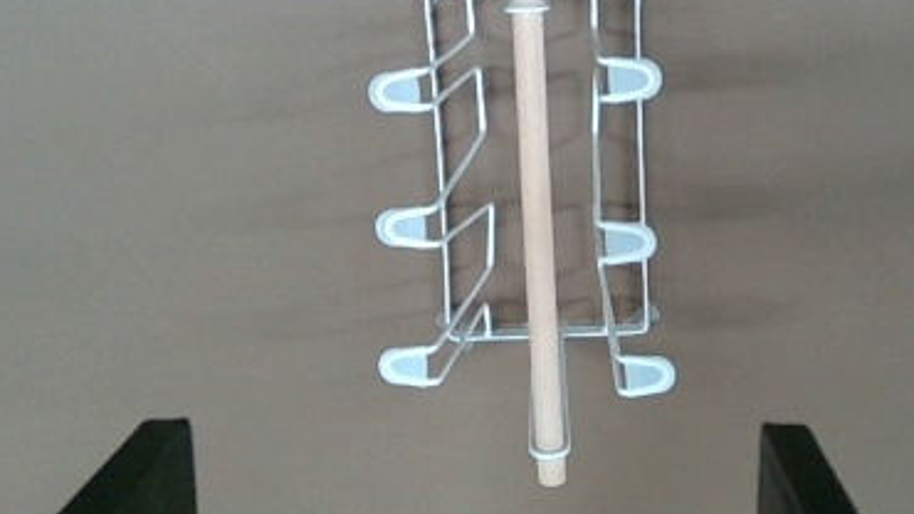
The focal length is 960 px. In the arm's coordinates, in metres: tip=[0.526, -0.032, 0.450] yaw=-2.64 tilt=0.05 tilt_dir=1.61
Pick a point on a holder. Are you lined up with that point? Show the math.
Holder: pixel (524, 196)
Where the gripper would land: (527, 176)
Error right in the image ≈ -0.001 m
Error up in the image ≈ -0.010 m
Image right, in the arm's axes = (cos(yaw), sin(yaw)) = (cos(-2.64), sin(-2.64)) = (-0.877, -0.481)
Image up, in the arm's axes = (-sin(yaw), cos(yaw)) = (0.481, -0.877)
Move = error right * image right + error up * image up = -0.001 * (-0.877, -0.481) + (-0.010) * (0.481, -0.877) = (-0.004, 0.009) m
Goal = tip + move = (0.526, -0.032) + (-0.004, 0.009) = (0.522, -0.023) m
Length of the move = sqrt((-0.004)^2 + 0.009^2) = 0.010 m
Lined up (within 0.02 m)? 0.010 < 0.02, so yes
